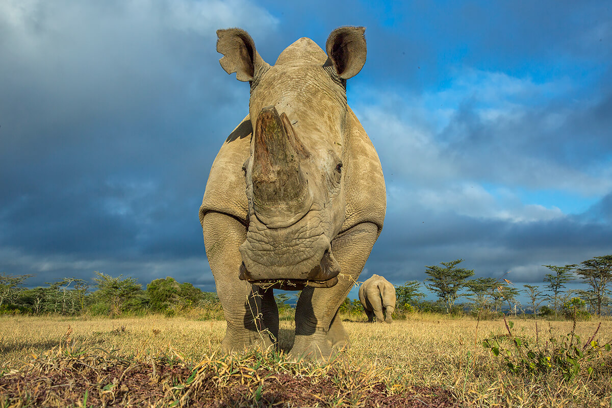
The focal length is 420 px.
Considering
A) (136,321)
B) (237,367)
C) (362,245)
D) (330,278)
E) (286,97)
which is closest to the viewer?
(237,367)

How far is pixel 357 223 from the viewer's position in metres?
4.24

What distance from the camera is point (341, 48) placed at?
13.9 ft

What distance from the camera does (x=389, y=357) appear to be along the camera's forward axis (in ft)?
13.6

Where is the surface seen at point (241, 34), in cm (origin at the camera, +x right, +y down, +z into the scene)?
(-63, -166, 416)

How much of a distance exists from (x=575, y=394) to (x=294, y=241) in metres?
2.06

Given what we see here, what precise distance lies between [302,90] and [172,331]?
4.78 m

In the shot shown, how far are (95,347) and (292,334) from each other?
4926 mm

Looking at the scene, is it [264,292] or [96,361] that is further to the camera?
[264,292]

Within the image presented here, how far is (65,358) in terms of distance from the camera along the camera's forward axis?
2.20 metres

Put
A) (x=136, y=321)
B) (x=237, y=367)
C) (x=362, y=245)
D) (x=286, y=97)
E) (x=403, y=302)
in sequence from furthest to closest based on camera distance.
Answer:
1. (x=403, y=302)
2. (x=136, y=321)
3. (x=362, y=245)
4. (x=286, y=97)
5. (x=237, y=367)

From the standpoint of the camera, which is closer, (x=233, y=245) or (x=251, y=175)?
(x=251, y=175)

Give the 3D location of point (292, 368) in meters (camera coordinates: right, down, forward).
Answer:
(-0.07, 0.93, 2.38)

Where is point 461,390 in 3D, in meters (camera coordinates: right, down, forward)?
(0.90, 1.08, 2.45)

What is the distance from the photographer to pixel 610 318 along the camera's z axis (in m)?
13.9

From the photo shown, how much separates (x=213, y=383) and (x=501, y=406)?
155 cm

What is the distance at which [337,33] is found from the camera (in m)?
4.05

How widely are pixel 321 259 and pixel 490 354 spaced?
2.56 meters

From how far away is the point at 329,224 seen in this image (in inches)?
115

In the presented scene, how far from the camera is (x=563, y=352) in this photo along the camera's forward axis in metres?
3.55

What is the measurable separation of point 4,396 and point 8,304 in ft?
60.2

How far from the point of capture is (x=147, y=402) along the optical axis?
1860mm

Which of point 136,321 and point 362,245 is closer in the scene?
point 362,245
